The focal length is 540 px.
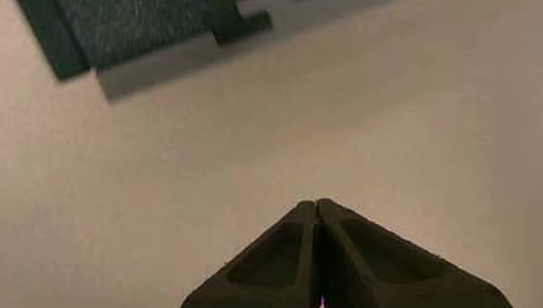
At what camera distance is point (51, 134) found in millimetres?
263

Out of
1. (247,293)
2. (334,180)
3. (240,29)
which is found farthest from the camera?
(334,180)

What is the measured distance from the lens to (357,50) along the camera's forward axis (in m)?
0.26

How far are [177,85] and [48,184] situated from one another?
82 mm

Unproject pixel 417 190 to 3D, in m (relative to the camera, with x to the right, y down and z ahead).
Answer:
(0.080, 0.020, 0.297)

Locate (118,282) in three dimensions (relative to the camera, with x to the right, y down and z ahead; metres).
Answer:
(-0.083, 0.069, 0.299)

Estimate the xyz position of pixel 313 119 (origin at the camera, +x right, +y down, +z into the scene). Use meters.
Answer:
(0.021, -0.018, 0.275)

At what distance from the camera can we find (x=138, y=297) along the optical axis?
30.4 centimetres

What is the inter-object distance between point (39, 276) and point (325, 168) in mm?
162

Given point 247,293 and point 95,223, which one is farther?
point 95,223

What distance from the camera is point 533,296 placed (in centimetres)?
33.6

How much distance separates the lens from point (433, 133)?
28.5 cm

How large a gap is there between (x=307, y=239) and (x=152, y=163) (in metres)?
0.18

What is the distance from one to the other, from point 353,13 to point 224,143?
90 mm

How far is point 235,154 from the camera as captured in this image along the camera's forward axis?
0.911 feet

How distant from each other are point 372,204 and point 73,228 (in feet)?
0.52

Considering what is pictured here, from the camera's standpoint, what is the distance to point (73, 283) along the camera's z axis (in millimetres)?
296

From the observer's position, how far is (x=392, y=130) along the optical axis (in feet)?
0.93

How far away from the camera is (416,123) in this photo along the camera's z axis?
0.925ft

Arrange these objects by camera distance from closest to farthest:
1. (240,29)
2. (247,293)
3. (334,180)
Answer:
(247,293) < (240,29) < (334,180)

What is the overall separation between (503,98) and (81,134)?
216 mm

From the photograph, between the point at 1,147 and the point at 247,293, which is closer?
the point at 247,293

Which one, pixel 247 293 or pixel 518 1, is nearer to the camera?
pixel 247 293
